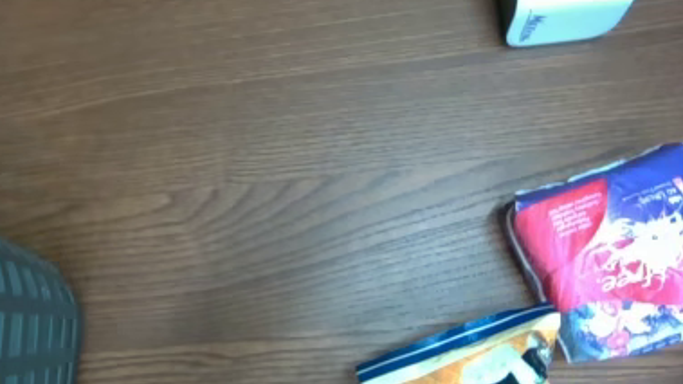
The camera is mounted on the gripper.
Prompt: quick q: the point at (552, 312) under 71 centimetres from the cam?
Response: yes

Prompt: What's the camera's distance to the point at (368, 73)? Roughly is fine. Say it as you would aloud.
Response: fifty centimetres

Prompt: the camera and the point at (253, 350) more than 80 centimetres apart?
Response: no

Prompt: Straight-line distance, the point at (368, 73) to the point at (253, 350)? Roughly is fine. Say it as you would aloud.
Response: twenty-five centimetres

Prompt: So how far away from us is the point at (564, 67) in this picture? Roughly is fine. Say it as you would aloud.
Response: fifty centimetres

